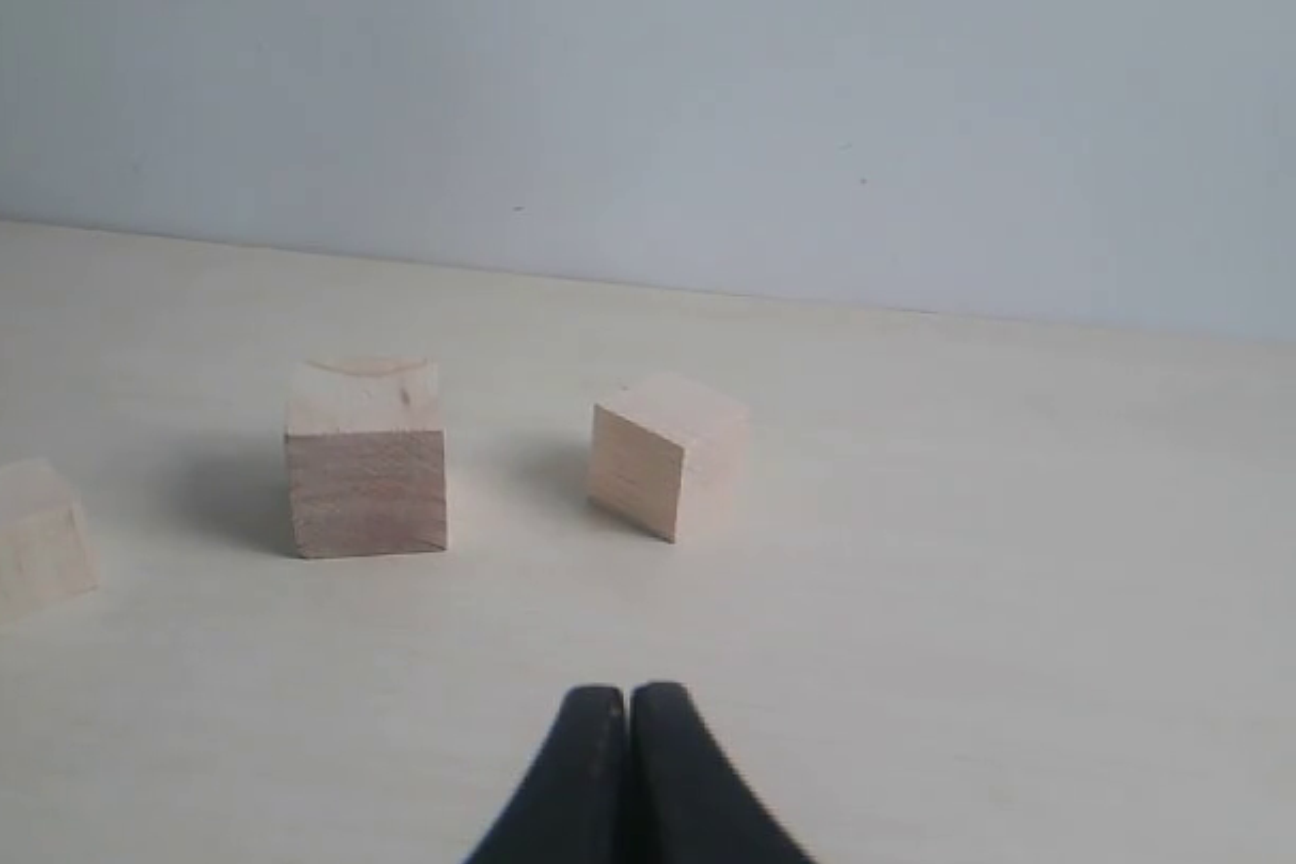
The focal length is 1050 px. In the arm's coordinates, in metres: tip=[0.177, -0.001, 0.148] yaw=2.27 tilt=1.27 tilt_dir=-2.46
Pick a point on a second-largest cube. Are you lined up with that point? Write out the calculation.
Second-largest cube: at (368, 459)
Spot straight below the gripper: below the picture
Offset right in the picture ≈ -0.080 m
Offset up in the picture ≈ 0.249 m
Picture right, in the arm's axes = (cos(yaw), sin(yaw)) = (cos(2.27), sin(2.27)) = (-0.644, 0.765)
Picture up, in the arm's axes = (-sin(yaw), cos(yaw)) = (-0.765, -0.644)
Move = offset right * picture right + offset up * picture up = -0.080 * (-0.644, 0.765) + 0.249 * (-0.765, -0.644) = (-0.139, -0.222) m
New position = tip + move = (0.177, -0.001) + (-0.139, -0.222) = (0.038, -0.223) m
Length of the move = sqrt((-0.139)^2 + (-0.222)^2) = 0.262 m
Lined up (within 0.02 m)? 0.262 >= 0.02, so no
